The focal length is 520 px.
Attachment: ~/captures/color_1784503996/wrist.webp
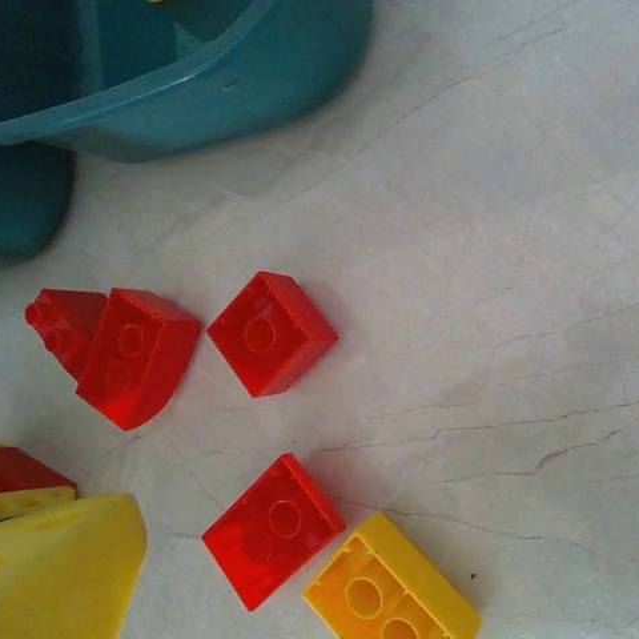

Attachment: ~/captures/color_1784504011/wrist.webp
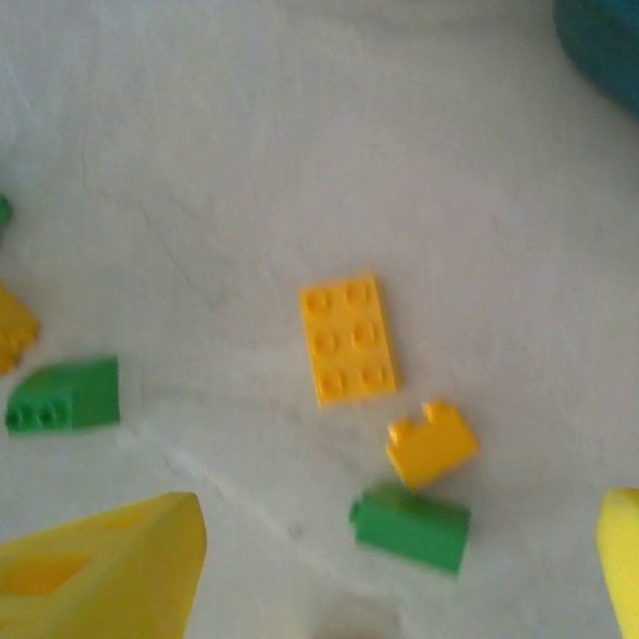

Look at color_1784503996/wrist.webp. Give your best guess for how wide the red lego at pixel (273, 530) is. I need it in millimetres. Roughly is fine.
31
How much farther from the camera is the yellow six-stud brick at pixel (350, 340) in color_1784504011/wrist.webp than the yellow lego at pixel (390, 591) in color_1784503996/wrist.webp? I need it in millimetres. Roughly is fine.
40
